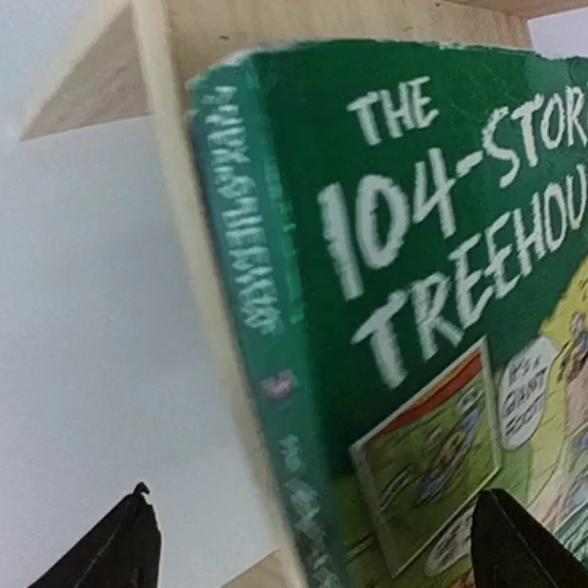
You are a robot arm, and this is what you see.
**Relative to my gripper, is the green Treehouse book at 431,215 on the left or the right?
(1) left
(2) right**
2

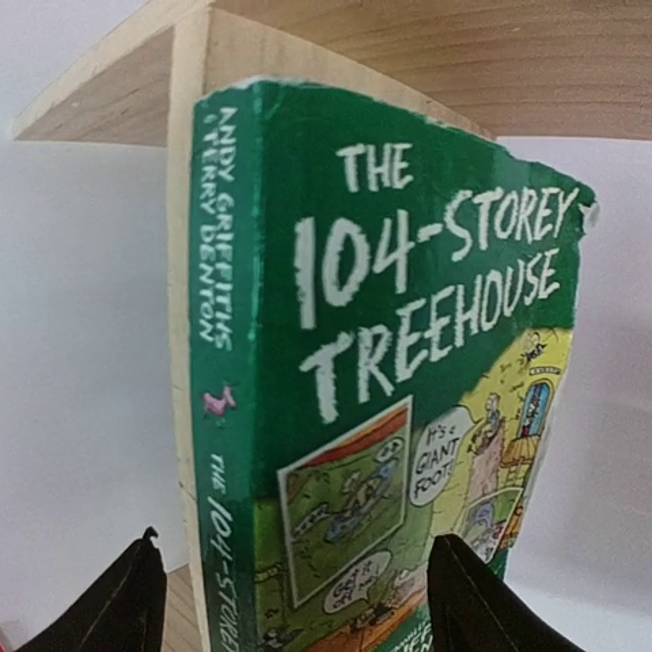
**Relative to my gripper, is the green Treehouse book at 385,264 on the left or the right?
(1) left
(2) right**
2

